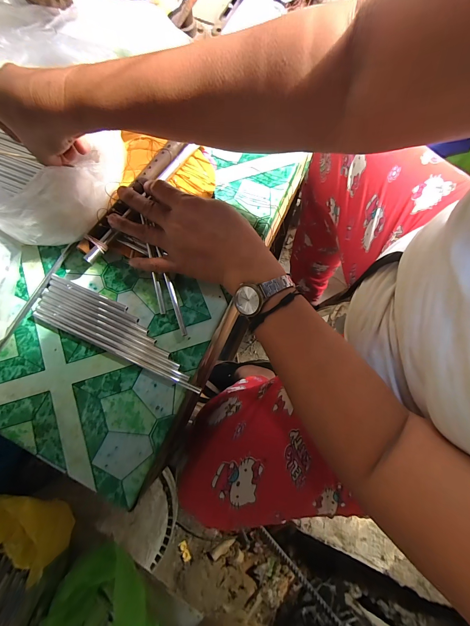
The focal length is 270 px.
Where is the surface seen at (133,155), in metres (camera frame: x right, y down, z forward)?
(-0.126, -0.194, 0.330)

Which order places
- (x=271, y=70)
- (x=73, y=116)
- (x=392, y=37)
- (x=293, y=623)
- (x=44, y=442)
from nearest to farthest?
(x=392, y=37)
(x=271, y=70)
(x=73, y=116)
(x=44, y=442)
(x=293, y=623)

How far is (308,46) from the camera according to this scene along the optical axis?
0.187 metres

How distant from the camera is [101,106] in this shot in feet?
0.686

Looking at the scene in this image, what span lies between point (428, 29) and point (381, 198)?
289mm

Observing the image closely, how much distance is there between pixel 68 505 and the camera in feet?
1.310

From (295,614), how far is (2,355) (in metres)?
0.888

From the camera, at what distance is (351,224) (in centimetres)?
45.7

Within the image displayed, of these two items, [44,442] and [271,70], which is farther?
[44,442]

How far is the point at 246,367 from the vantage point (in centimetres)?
68.9

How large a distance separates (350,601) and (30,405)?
0.857 metres

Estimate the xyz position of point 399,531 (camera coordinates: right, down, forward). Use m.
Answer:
(0.115, 0.154, 0.188)

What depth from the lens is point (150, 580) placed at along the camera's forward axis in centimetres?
35.9

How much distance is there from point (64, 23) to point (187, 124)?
0.286m

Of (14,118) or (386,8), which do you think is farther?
(14,118)

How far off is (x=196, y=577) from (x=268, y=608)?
0.205m

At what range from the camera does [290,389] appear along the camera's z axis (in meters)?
0.248

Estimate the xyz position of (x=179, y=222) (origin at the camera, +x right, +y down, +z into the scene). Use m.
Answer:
(-0.055, -0.089, 0.264)

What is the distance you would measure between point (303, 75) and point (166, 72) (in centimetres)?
10.3

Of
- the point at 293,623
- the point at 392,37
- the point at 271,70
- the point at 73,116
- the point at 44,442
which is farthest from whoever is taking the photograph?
the point at 293,623

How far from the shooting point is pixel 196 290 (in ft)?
0.999

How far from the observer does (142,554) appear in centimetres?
48.0

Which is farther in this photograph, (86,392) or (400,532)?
(86,392)
